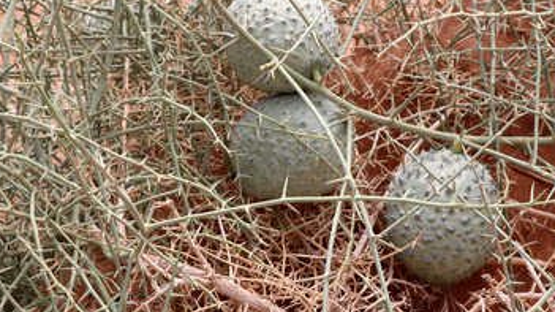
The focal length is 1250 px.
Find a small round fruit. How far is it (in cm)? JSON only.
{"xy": [441, 216], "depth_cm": 110.7}
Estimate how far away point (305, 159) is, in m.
1.129
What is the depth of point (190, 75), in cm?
121.8
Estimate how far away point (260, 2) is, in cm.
113.2
